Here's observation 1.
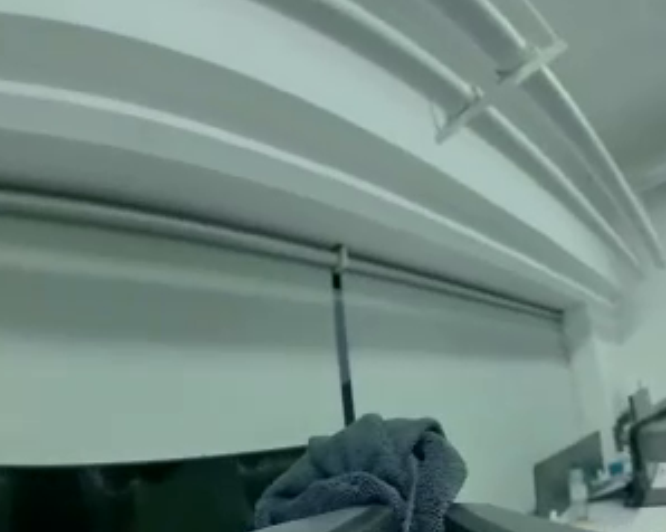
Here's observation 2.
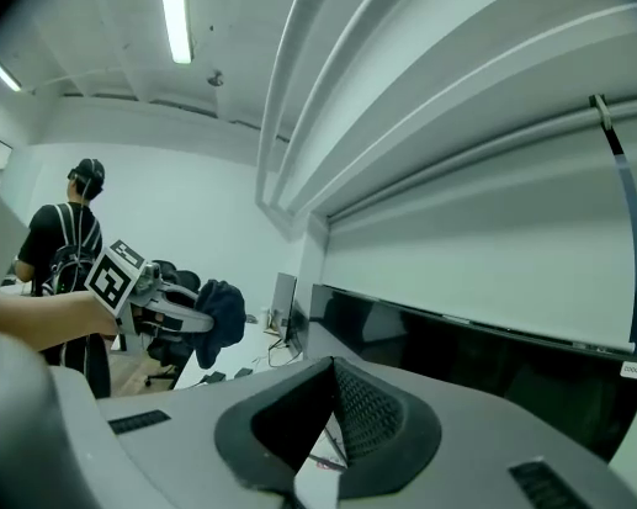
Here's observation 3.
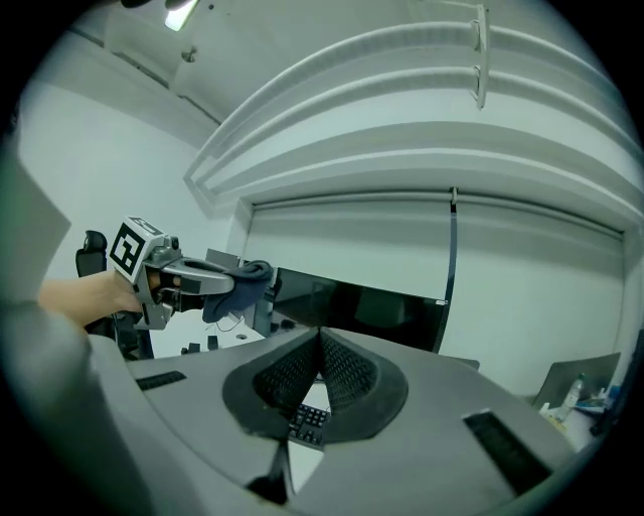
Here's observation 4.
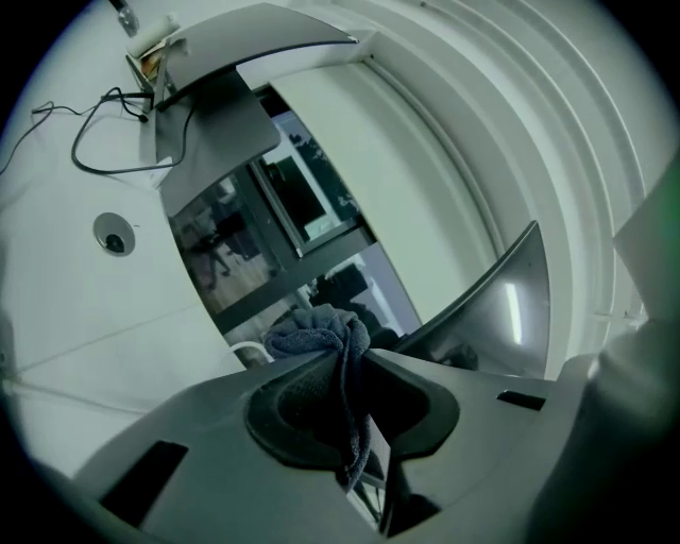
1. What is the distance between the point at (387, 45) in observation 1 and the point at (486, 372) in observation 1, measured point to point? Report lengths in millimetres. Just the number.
1271
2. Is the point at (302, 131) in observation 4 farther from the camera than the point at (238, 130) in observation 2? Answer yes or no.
No.
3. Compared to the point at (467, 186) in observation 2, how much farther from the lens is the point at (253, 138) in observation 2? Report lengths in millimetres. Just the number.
1891
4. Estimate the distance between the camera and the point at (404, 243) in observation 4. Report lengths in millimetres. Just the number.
554
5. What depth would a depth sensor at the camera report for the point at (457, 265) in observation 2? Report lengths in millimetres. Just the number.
540
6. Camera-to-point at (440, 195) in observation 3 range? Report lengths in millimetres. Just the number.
701
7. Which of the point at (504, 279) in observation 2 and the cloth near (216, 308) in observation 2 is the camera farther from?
point at (504, 279) in observation 2
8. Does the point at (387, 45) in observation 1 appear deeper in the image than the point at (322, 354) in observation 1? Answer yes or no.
No.
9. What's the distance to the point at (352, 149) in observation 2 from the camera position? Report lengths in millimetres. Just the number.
1031
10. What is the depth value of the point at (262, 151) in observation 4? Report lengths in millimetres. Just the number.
206
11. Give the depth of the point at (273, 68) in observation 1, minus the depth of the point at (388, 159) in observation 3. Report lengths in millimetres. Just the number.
155
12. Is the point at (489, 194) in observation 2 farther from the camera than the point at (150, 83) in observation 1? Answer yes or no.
No.
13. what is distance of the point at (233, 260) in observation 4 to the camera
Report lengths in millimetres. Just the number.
518
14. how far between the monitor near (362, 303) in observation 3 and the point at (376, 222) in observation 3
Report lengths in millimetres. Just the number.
616
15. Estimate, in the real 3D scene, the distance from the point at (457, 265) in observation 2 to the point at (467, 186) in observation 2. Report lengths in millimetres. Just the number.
300
